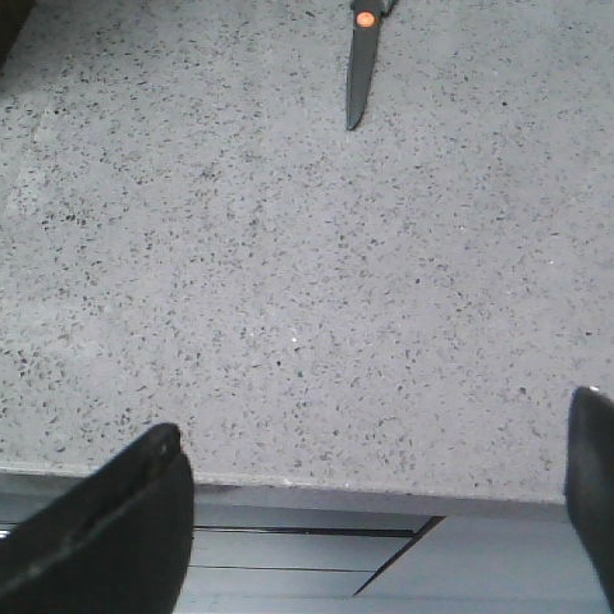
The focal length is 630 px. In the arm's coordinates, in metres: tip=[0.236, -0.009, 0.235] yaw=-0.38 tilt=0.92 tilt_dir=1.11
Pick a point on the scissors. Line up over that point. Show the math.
Scissors: at (362, 32)
Going straight down, the gripper lands at: (349, 574)
Gap right in the picture ≈ 0.006 m
Gap up in the picture ≈ 0.288 m
Picture right, in the arm's axes = (cos(yaw), sin(yaw)) = (cos(-0.38), sin(-0.38)) = (0.929, -0.371)
Picture up, in the arm's axes = (-sin(yaw), cos(yaw)) = (0.371, 0.929)
Move = gap right * picture right + gap up * picture up = 0.006 * (0.929, -0.371) + 0.288 * (0.371, 0.929) = (0.112, 0.265) m
Goal = tip + move = (0.236, -0.009) + (0.112, 0.265) = (0.348, 0.256) m
Length of the move = sqrt(0.112^2 + 0.265^2) = 0.288 m
Already lined up (within 0.02 m)? 0.288 >= 0.02, so no
